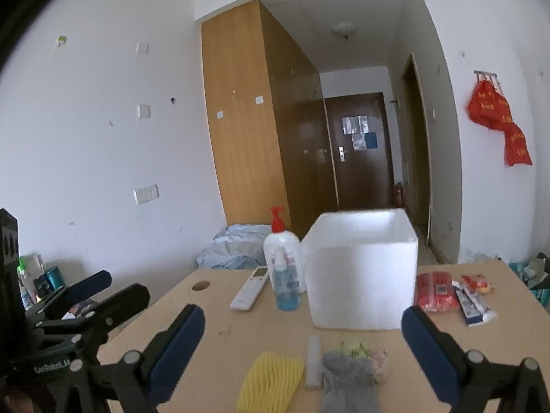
proximity winner the grey sock vs the tube: The grey sock.
farther from lens, the white remote or the pump bottle @ (281, 249): The white remote.
point-to-point distance the grey sock @ (348, 403)–the small white strip @ (313, 363): 9 cm.
